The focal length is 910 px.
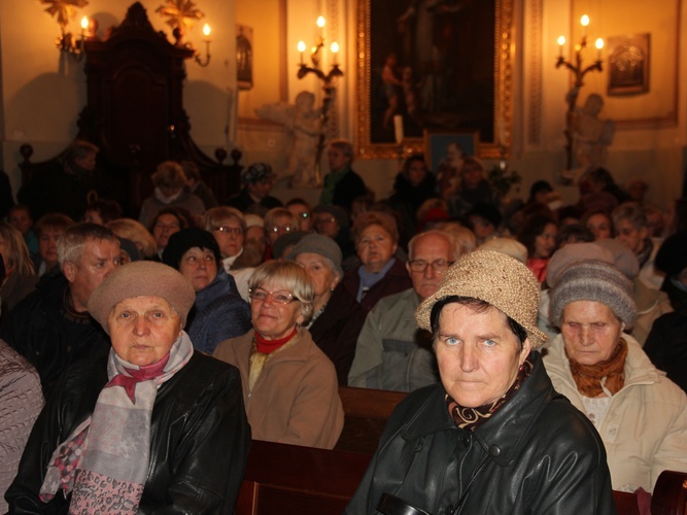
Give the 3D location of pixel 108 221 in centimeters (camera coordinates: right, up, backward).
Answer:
(-185, 28, -722)

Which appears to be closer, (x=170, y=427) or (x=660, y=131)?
(x=170, y=427)

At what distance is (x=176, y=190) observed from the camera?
9157 millimetres

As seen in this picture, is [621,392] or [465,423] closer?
[465,423]

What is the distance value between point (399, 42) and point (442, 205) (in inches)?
333

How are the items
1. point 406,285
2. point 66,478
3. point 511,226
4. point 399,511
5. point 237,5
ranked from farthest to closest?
point 237,5 > point 511,226 > point 406,285 > point 66,478 > point 399,511

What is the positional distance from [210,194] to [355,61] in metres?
8.11

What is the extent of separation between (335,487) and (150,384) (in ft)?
2.44

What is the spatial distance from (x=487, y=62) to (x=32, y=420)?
1531 centimetres

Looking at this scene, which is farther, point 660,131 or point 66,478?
point 660,131

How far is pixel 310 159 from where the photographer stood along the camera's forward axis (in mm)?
15953

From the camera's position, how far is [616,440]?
344 cm

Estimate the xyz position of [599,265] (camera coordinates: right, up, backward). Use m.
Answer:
(1.06, -0.03, -3.80)

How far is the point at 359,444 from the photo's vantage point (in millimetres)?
4273

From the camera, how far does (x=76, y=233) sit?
493 centimetres

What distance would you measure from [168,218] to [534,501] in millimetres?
5522

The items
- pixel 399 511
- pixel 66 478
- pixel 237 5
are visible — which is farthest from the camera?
pixel 237 5

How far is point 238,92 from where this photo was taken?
15563 millimetres

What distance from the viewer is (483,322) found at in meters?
2.47

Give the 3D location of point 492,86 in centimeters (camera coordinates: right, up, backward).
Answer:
(288, 331, -1765)

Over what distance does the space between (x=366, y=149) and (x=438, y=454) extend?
49.9ft

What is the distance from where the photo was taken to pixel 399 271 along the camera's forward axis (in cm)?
623

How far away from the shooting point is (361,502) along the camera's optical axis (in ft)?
8.61
